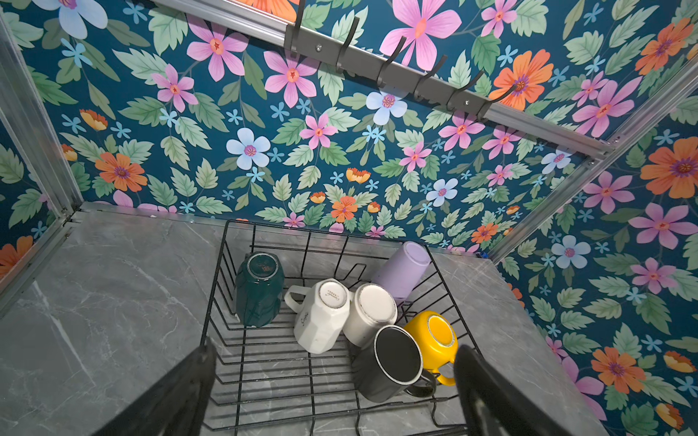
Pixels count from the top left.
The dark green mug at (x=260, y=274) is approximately 7.0 centimetres in width.
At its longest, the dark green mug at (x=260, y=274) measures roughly 12.4 centimetres.
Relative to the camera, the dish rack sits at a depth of 39.6 centimetres.
